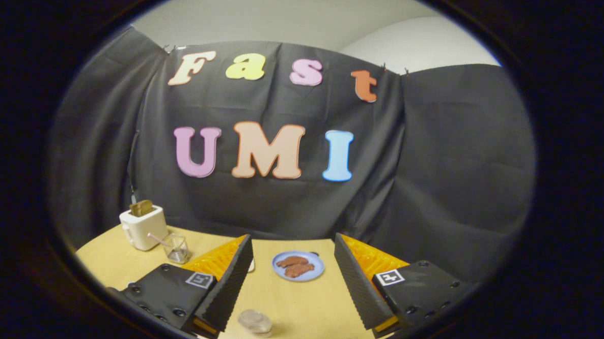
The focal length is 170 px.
**How far does the point at <285, 233> lie from the point of view of this shot in centimeters? Format: JSON**
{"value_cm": 85.7}

**What's the range from the camera to the blue plate seen at <298, 265> in centimeters? Format: JSON**
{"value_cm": 51.6}

**What distance separates the point at <388, 196> from the camera in centimeters? Format: JSON**
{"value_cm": 98.4}

**Kindly provide the distance between the point at <388, 196> and the blue plate seen at <298, 265>. Measure in centimeters. Format: JSON**
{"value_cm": 77.3}

